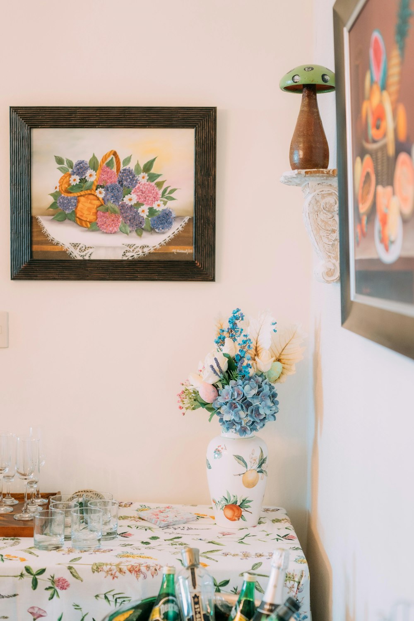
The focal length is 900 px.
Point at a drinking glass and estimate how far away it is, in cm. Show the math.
Pixel: (26, 468)
Opposite edges: (23, 519), (27, 435)
Span in pixels = √((27 − 23)² + (519 − 435)²) = 84 px
True span ≈ 22.6 cm
Distance from the camera = focal length × true span / span in pixels = 900 × 22.6 / 84 = 242.1 cm
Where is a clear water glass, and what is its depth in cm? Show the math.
Pixel: (86, 528)
Opposite edges: (85, 549), (87, 507)
Span in pixels = √((87 − 85)² + (549 − 507)²) = 42 px
True span ≈ 10.4 cm
Distance from the camera = focal length × true span / span in pixels = 900 × 10.4 / 42 = 222.9 cm
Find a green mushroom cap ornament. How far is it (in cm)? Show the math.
Pixel: (309, 115)
Opposite edges: (309, 64), (309, 167)
Span in pixels = 167 − 64 = 103 px
True span ≈ 23.4 cm
Distance from the camera = focal length × true span / span in pixels = 900 × 23.4 / 103 = 204.5 cm
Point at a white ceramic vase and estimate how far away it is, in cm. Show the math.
Pixel: (237, 479)
Opposite edges: (237, 434), (237, 527)
Span in pixels = 527 − 434 = 93 px
True span ≈ 24.1 cm
Distance from the camera = focal length × true span / span in pixels = 900 × 24.1 / 93 = 233.2 cm
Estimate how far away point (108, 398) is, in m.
2.609
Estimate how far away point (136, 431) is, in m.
2.607
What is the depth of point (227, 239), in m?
2.580
